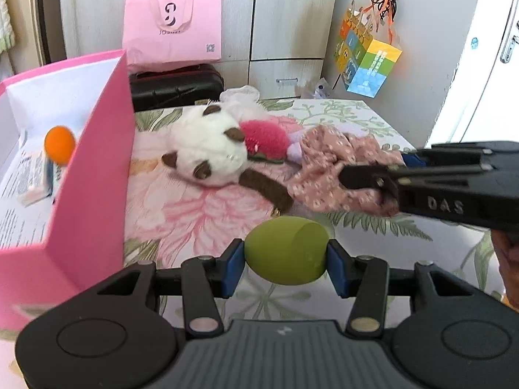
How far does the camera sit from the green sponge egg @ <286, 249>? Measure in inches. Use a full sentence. Looking through the camera, the green sponge egg @ <286, 249> is about 4.9 in away.
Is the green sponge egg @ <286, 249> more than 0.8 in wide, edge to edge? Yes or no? Yes
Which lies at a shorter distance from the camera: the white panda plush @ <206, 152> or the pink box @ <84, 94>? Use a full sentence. Measured from the camera, the closer of the white panda plush @ <206, 152> and the pink box @ <84, 94> is the white panda plush.
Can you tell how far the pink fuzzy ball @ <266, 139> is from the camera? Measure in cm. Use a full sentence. Measured from the camera, the pink fuzzy ball @ <266, 139> is 28.9 cm away.
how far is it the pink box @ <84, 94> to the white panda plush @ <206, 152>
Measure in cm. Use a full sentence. From the pink box @ <84, 94> to the white panda plush @ <206, 152> it is 21.3 cm.
